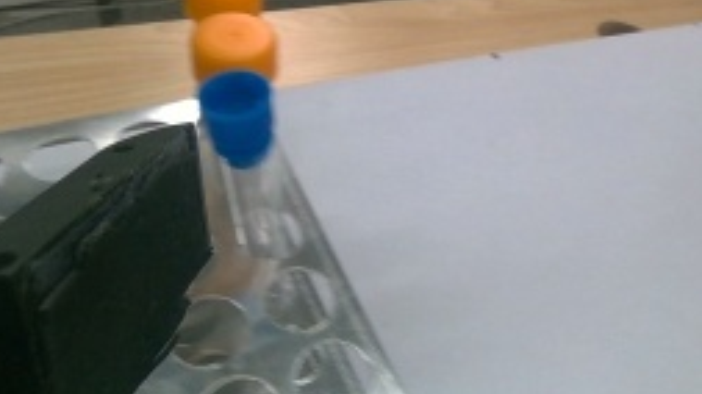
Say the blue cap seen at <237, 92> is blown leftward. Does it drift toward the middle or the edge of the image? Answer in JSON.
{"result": "the edge"}
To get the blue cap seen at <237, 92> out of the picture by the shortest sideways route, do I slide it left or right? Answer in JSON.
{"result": "left"}
